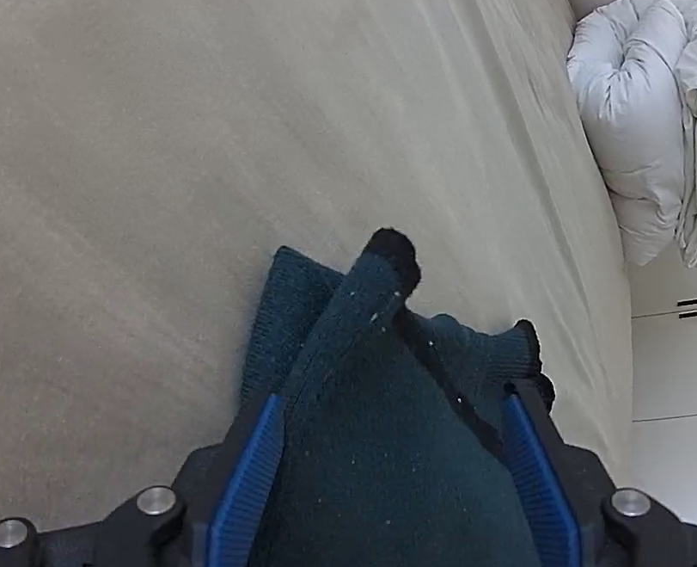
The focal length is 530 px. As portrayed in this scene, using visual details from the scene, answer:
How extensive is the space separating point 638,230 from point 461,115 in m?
1.096

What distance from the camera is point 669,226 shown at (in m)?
1.151

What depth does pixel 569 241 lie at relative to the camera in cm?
60.7

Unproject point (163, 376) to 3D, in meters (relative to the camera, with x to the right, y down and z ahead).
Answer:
(-0.041, 0.021, 0.112)

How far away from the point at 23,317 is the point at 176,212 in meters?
0.047

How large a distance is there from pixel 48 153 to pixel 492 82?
388 millimetres

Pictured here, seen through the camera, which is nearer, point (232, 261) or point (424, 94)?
point (232, 261)

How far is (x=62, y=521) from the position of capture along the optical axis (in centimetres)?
8.3

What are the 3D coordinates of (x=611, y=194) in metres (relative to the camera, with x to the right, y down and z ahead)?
(0.654, -0.217, 1.181)

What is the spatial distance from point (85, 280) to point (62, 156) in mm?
25

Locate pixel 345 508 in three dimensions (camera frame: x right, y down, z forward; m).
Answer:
(-0.002, 0.073, 0.160)

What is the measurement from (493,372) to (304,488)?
0.154 metres

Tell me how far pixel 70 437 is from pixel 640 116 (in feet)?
3.843

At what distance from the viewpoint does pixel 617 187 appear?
1.136 meters

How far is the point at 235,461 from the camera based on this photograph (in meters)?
0.091

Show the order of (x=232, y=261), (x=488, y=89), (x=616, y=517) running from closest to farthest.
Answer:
(x=616, y=517) < (x=232, y=261) < (x=488, y=89)

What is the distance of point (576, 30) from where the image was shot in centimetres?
121.4

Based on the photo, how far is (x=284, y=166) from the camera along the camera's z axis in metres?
0.159

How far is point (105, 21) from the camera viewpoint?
0.102m

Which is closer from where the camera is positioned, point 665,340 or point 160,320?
point 160,320

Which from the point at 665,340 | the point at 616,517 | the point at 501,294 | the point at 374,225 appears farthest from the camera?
the point at 665,340

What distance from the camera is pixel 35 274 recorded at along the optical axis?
0.284 feet

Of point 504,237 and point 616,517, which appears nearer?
point 616,517
